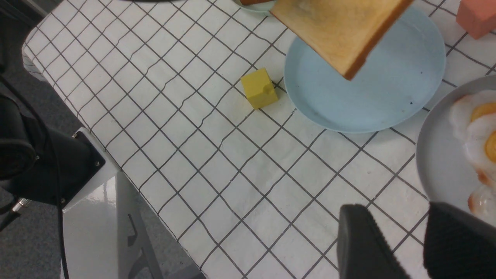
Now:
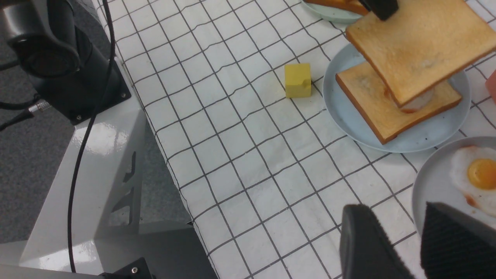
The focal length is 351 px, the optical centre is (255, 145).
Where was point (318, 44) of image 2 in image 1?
[270, 43]
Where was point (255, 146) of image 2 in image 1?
[239, 171]
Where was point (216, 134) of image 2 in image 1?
[197, 171]
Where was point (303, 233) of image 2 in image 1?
[314, 247]
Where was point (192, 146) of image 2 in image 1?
[177, 192]
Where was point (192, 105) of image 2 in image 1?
[166, 149]
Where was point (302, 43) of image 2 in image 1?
[254, 49]
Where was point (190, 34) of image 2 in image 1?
[144, 79]
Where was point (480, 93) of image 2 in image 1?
[454, 34]
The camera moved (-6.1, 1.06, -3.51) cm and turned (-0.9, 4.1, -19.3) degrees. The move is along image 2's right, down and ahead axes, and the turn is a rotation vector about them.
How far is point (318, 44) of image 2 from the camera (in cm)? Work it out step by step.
In image 1: (270, 43)
Lens distortion: small
Corrected for the turn = (270, 43) rotated by (0.9, -4.1, 19.3) degrees = (279, 44)
Disparity in x = 279 - 318 = -39 px
Pixels from centre = 279 - 255 = 24 px
Depth = (focal length * move right - pixels from centre * move ahead) / disparity = (351 * (-6.1) - 24 * (-3.51)) / (-39) = (-2141.1 - (-84.24)) / (-39) = -2056.86 / (-39) = 52.7 cm
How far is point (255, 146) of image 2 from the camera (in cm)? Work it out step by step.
In image 1: (239, 171)
Lens distortion: small
Corrected for the turn = (239, 171) rotated by (0.9, -4.1, 19.3) degrees = (207, 155)
Disparity in x = 207 - 255 = -48 px
Pixels from centre = 207 - 255 = -48 px
Depth = (focal length * move right - pixels from centre * move ahead) / disparity = (351 * (-6.1) - (-48) * (-3.51)) / (-48) = (-2141.1 - 168.48) / (-48) = -2309.58 / (-48) = 48.1 cm
